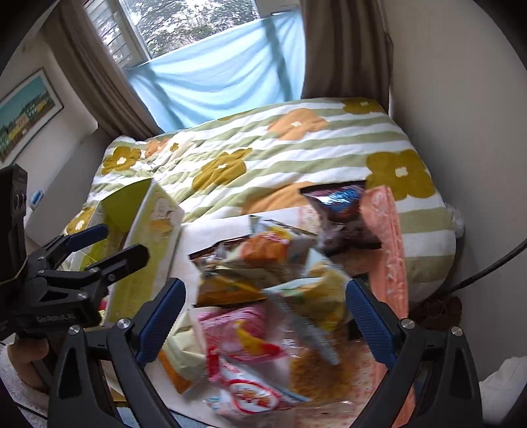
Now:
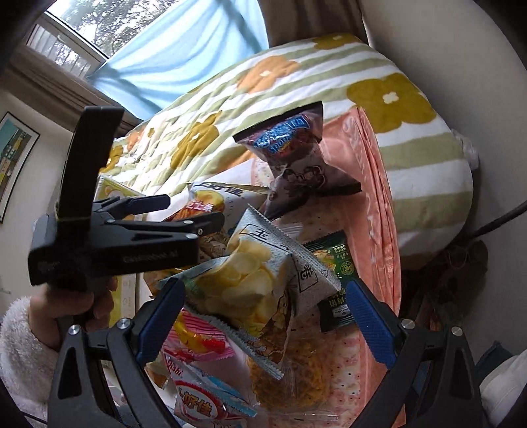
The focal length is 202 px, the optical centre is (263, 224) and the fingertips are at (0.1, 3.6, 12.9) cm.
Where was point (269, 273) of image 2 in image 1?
[343, 290]
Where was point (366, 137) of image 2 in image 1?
[390, 211]
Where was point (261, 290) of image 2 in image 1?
[339, 299]
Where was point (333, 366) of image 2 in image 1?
[353, 368]
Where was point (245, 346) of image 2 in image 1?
[319, 339]
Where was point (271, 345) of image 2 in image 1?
[335, 338]
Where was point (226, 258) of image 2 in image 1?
[318, 278]
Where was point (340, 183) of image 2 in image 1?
[369, 240]
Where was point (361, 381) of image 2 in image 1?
[373, 379]
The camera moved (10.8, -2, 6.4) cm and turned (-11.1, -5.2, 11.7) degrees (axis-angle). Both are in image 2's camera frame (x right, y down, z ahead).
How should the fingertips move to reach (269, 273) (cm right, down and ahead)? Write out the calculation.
In image 1: (343, 290)
Lens distortion: too large to triangulate
Depth by eye ≈ 13.1 cm
Right of the camera = (x - centre x) · depth / focal length = (269 - 263) · 13.1 / 202 = 0.4 cm
Down from the camera = (y - centre y) · depth / focal length = (273 - 224) · 13.1 / 202 = 3.2 cm
Offset = (right, down, depth) - fingertips = (0.4, 3.2, 13.1) - (0.1, 3.6, 12.9) = (0.3, -0.4, 0.2) cm
Between the fingers? yes
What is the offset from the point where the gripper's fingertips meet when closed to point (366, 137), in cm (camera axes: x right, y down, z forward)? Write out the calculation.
In image 1: (390, 211)
Lens distortion: too large to triangulate
Depth by eye ≈ 19.3 cm
Right of the camera ≈ 11.7 cm
Down from the camera ≈ -9.9 cm
Offset = (right, down, depth) - fingertips = (11.7, -9.9, 19.3) - (0.1, 3.6, 12.9) = (11.6, -13.5, 6.4) cm
Between the fingers? no
